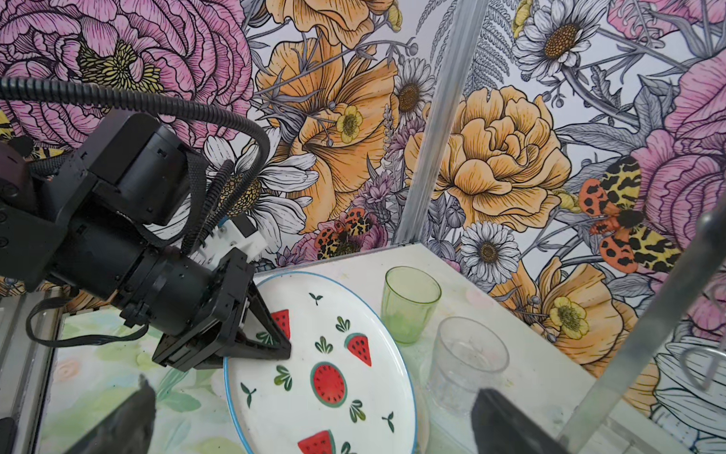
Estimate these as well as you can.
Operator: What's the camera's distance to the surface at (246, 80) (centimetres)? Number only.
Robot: 48.4
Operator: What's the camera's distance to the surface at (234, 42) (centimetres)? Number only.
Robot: 45.1
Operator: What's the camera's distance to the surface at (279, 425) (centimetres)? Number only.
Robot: 26.3
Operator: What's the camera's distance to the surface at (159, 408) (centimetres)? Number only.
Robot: 34.7
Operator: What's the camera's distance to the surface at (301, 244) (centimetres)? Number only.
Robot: 69.2
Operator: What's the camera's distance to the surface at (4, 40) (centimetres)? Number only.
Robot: 31.1
